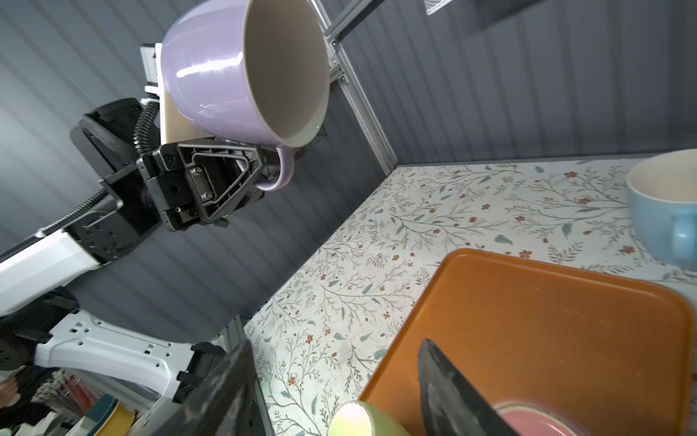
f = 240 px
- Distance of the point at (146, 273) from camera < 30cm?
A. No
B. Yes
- A
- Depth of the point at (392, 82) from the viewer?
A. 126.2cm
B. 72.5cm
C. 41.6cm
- B
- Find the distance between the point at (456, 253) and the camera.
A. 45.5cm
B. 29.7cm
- A
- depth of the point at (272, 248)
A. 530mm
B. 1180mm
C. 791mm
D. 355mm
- C
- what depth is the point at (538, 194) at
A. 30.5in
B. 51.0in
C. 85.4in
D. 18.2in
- D
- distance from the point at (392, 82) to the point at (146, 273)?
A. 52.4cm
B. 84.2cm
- B
